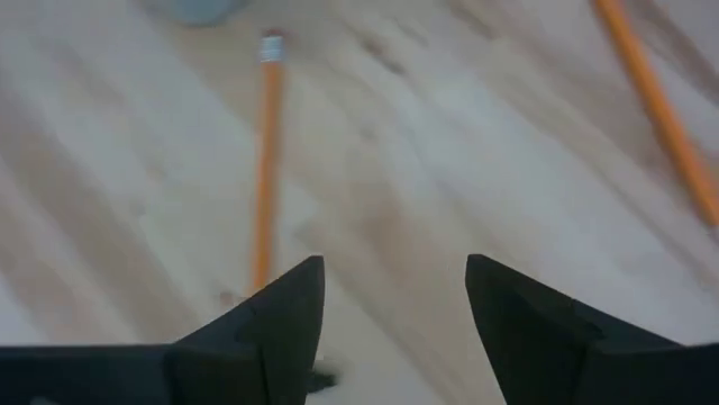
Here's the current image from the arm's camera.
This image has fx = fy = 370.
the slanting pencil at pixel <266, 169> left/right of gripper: Left.
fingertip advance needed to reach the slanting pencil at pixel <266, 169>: 9.6 centimeters.
